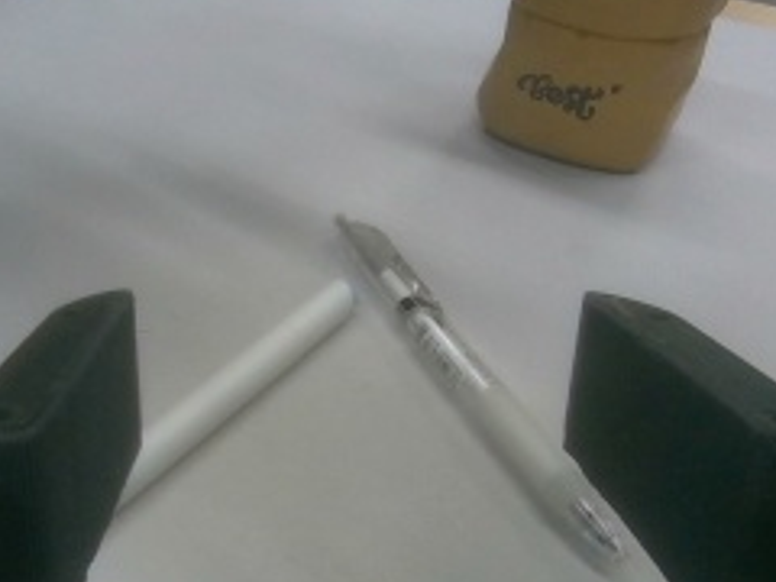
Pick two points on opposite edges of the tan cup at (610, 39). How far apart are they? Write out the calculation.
True size ≈ 7.2 cm
Edge pixels: (511, 10), (697, 66)
Size in pixels = sqrt((697 - 511)^2 + (66 - 10)^2) = 194 px
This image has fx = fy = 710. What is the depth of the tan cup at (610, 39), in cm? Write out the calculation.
Distance from the camera = focal length * true size / size in pixels = 710 * 7.2 / 194 = 26.4 cm
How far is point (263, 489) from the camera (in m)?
0.188
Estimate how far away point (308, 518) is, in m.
0.182
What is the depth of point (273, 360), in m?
0.211
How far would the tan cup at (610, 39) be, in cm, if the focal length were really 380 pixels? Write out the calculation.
Distance from the camera = focal length * true size / size in pixels = 380 * 7.2 / 194 = 14.1 cm
